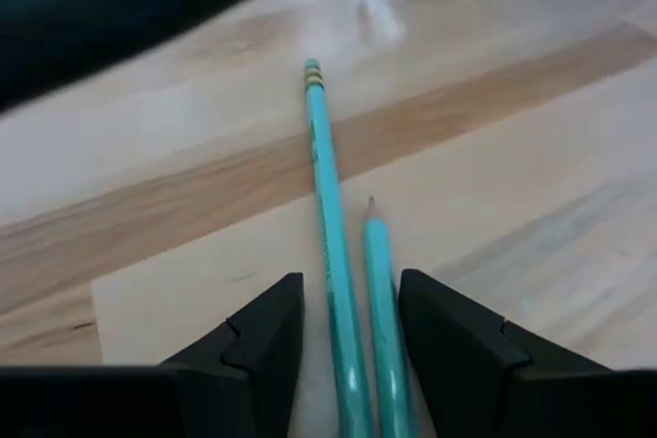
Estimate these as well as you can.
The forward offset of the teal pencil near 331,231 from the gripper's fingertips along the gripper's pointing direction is 0.007 m.
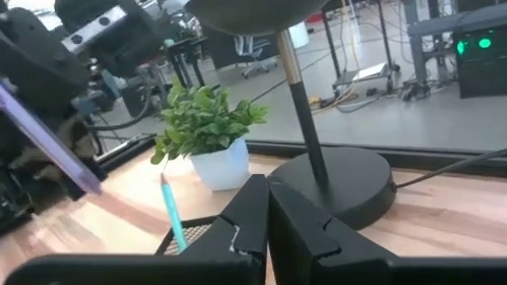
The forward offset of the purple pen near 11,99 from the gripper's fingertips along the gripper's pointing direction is 0.043 m.
